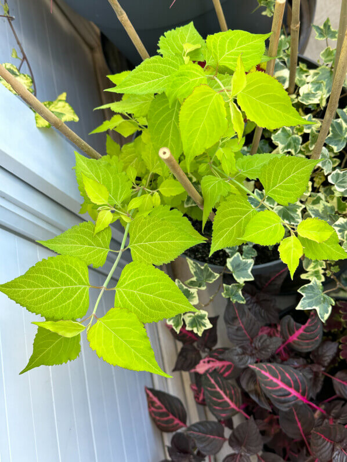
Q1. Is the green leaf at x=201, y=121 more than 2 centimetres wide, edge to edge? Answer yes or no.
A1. Yes.

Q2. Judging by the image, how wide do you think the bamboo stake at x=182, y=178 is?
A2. 0.9 centimetres.

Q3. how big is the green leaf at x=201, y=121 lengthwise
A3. 7.3 centimetres.

